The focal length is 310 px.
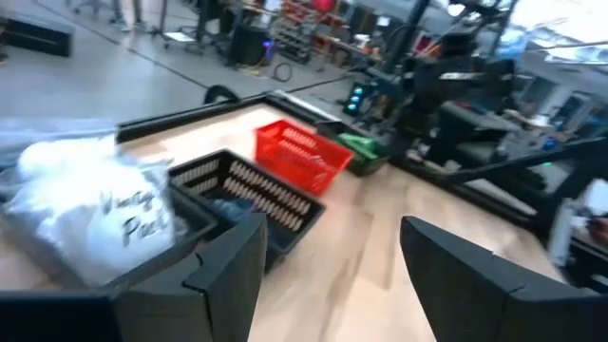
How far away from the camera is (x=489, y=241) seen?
0.47 meters

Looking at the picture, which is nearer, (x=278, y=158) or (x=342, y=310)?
(x=342, y=310)

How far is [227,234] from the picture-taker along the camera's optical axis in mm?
89

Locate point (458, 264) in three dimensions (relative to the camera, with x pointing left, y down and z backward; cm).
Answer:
(-3.6, 2.1, -7.2)

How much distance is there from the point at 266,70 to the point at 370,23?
39.59 inches

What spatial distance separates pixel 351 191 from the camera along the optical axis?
1.508 ft

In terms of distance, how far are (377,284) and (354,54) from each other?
267.8cm

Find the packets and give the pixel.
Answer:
(85, 214)

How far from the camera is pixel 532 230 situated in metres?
0.57

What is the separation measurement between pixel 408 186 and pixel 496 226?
15.9cm

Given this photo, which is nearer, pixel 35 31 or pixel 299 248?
pixel 299 248

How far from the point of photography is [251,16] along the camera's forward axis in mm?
2455

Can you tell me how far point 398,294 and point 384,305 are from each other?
27 millimetres

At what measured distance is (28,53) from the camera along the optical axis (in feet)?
6.58

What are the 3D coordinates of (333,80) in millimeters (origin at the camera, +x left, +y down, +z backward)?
(-235, -811, -2661)

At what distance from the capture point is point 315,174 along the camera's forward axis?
16.64 inches

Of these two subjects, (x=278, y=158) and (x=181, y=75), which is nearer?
(x=278, y=158)

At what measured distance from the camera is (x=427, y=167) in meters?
0.61
